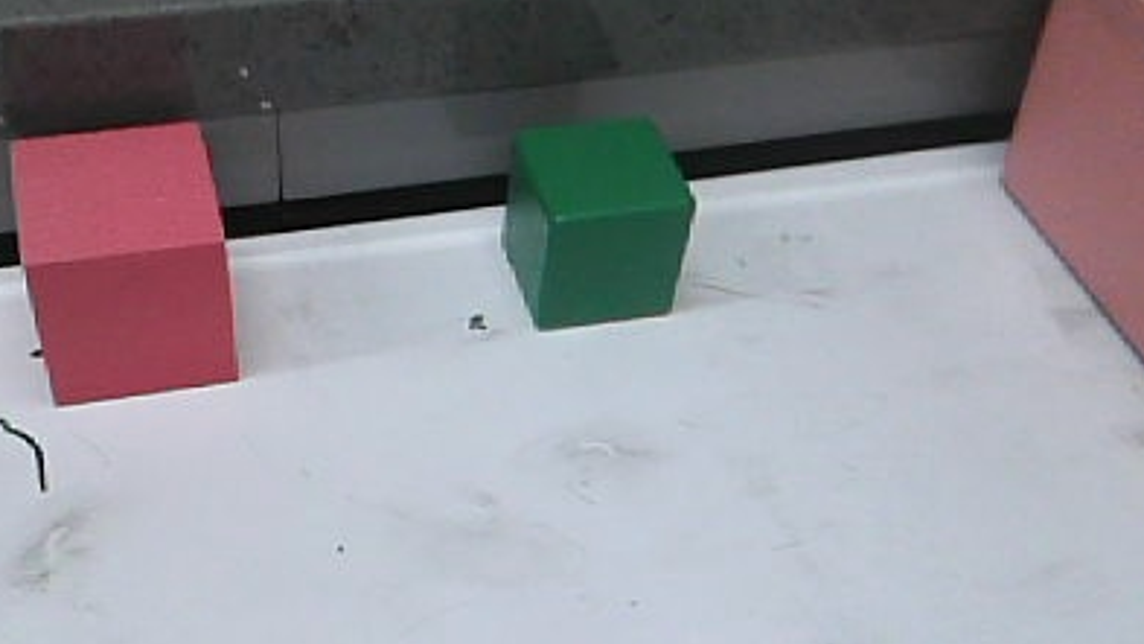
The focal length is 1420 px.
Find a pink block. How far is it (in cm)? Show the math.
Position in the image: (117, 205)
Endpoints: (106, 131), (143, 391)
Size in the image = sqrt((143 - 106)^2 + (391 - 131)^2) = 263 px
Actual size: about 8.1 cm
Distance from the camera = focal length * actual size / size in the image = 1420 * 8.1 / 263 = 43.7 cm
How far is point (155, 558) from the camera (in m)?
0.42
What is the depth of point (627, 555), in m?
0.42
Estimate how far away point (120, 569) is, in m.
0.41
